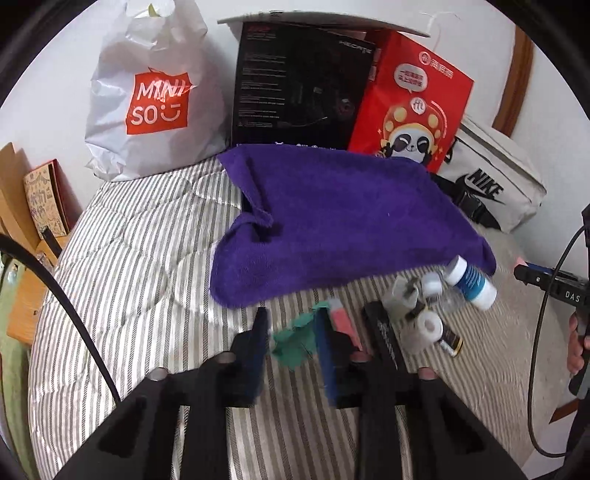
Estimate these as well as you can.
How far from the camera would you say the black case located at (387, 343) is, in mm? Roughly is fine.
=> 164
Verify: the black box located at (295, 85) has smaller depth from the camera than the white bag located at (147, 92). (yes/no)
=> no
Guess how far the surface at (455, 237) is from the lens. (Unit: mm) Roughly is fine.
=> 286
